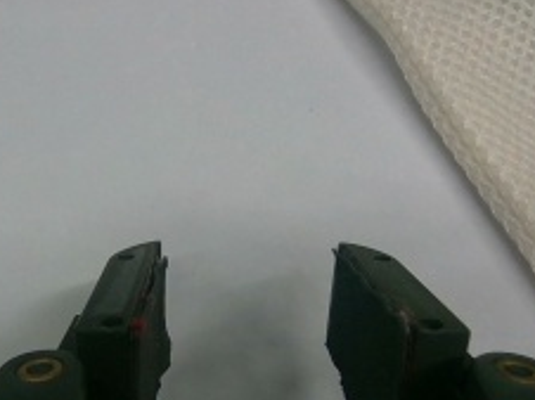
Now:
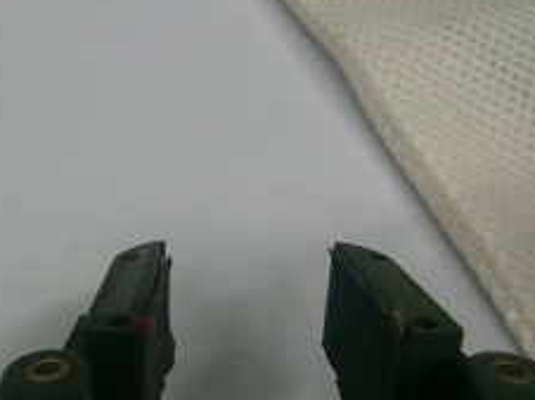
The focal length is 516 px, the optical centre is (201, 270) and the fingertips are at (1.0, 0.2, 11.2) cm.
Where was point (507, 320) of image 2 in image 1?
out of view
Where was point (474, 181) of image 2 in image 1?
[528, 164]
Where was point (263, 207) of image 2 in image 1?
[298, 189]
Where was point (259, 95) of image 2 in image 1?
[297, 72]
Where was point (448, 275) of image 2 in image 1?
[496, 264]
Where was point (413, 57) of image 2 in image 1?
[463, 32]
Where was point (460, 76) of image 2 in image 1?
[514, 53]
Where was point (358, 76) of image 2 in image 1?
[404, 52]
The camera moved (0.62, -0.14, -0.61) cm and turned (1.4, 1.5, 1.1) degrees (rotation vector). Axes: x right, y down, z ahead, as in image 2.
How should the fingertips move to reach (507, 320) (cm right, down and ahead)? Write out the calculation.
Same point in image 1: out of view, so can't triangulate
Depth by eye ≈ 13.4 cm
Right of the camera = (x - centre x) × depth / focal length = (507 - 201) × 13.4 / 516 = 7.9 cm
Down from the camera = (y - centre y) × depth / focal length = (320 - 270) × 13.4 / 516 = 1.3 cm
From the fingertips = (right, down, depth) - fingertips = (7.9, 1.3, 13.4) - (1.0, 0.2, 11.2) = (6.9, 1.1, 2.2) cm
Between the fingers? no
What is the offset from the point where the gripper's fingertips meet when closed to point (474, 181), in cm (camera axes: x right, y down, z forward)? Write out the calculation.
Same point in image 1: (528, 164)
Lens distortion: small
Without the rotation = (528, 164) rotated by (-1.4, -1.5, -1.1) degrees = (506, 173)
Disparity in x = 506 - 474 = 32 px
Pixels from centre = 506 - 201 = 305 px
Depth = (focal length × move right - pixels from centre × move ahead) / disparity = (516 × 0.62 - 305 × (-0.61)) / 32 = (319.92 - (-186.05)) / 32 = 505.97 / 32 = 15.8 cm
Right of the camera = (x - centre x) × depth / focal length = (474 - 201) × 15.8 / 516 = 8.4 cm
Down from the camera = (y - centre y) × depth / focal length = (181 - 270) × 15.8 / 516 = -2.7 cm
From the fingertips = (right, down, depth) - fingertips = (8.4, -2.7, 15.8) - (1.0, 0.2, 11.2) = (7.4, -2.9, 4.6) cm
Between the fingers? no
